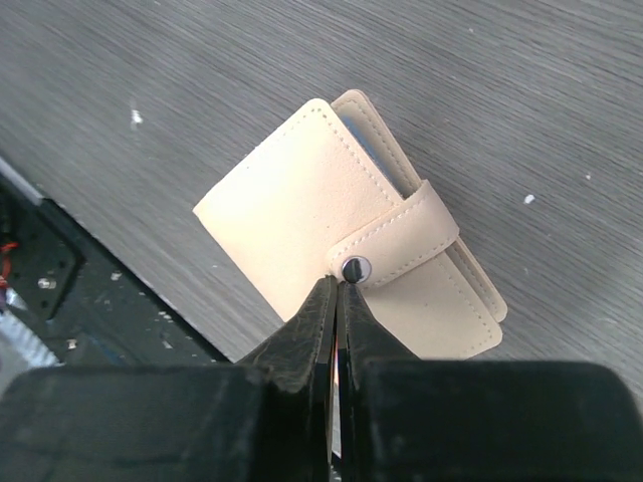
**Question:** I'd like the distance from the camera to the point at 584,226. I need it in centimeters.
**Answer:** 20.9

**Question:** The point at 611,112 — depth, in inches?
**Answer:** 8.0

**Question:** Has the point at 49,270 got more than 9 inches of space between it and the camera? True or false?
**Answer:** True

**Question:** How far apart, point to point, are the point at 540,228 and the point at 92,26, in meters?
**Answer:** 0.356

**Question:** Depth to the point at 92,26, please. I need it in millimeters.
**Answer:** 346

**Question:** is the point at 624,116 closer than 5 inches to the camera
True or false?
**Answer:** False

